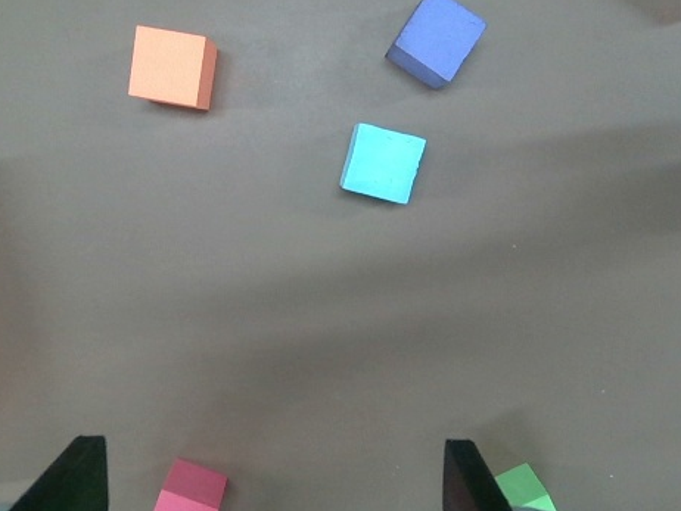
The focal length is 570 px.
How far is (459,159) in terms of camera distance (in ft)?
1.849

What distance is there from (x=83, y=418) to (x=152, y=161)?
0.280 meters

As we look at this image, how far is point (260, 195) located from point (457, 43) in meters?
0.228

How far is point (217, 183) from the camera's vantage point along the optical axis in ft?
1.817

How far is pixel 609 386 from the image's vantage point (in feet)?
2.016

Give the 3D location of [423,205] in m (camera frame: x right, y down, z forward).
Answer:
(0.082, -0.050, 0.570)

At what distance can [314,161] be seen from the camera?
0.556 m

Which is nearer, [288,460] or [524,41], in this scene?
[524,41]

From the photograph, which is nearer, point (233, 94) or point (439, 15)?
point (439, 15)

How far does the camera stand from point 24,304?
0.564 m

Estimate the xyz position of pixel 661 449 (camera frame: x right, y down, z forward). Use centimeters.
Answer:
(34.3, 20.8, 63.1)

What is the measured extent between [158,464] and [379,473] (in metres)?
0.235

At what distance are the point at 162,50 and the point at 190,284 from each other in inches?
8.90

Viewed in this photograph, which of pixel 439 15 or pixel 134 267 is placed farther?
pixel 134 267

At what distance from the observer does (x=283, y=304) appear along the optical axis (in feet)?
1.899

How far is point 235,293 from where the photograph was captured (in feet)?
1.884

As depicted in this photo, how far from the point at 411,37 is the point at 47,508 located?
0.451 metres

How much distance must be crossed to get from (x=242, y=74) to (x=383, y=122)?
14.4 centimetres

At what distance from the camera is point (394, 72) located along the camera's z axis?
0.545 meters

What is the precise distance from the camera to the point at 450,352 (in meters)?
0.598

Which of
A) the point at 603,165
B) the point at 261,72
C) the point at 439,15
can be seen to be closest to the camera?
the point at 439,15

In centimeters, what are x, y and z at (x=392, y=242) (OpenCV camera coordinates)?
(5.2, -1.4, 57.4)

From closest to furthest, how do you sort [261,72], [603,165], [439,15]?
[439,15] → [261,72] → [603,165]
